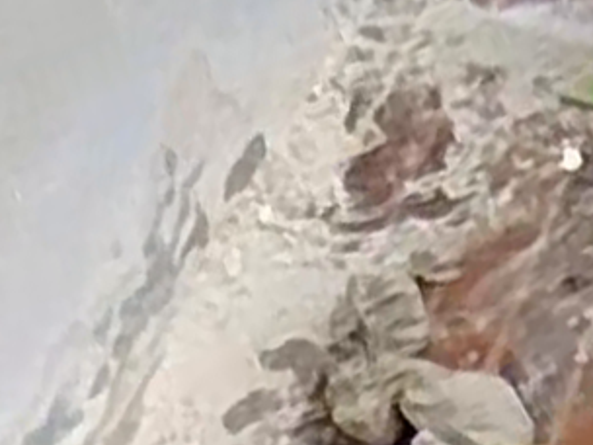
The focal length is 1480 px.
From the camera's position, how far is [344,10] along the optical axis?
93.2 centimetres

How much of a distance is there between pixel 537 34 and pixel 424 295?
259 mm

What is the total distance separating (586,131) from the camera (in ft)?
2.740

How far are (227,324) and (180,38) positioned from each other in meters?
0.141

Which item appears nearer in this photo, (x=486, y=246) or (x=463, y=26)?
(x=486, y=246)

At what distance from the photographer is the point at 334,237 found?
780mm

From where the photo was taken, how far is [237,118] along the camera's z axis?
80.1 cm

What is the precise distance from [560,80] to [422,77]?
0.271ft

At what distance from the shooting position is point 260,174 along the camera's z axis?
2.659 feet

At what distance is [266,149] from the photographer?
0.824 m

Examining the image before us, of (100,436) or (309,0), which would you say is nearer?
(100,436)

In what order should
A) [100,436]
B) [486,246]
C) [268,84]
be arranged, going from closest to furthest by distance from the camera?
1. [100,436]
2. [486,246]
3. [268,84]

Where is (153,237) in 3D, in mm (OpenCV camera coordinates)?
(-67, 7, 703)

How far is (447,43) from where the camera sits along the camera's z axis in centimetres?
91.2

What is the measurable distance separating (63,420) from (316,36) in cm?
32.0

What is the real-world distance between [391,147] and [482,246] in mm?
103

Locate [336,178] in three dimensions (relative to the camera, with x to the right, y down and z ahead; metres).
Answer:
(0.022, -0.024, 0.820)

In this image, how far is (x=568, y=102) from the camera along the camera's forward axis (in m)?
0.859

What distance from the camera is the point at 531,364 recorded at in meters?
0.696

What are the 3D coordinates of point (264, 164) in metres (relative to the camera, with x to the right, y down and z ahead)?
(-0.017, -0.032, 0.818)

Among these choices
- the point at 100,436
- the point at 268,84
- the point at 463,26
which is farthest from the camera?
the point at 463,26

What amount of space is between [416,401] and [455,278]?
0.115 meters

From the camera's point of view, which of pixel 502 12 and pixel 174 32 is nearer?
pixel 174 32
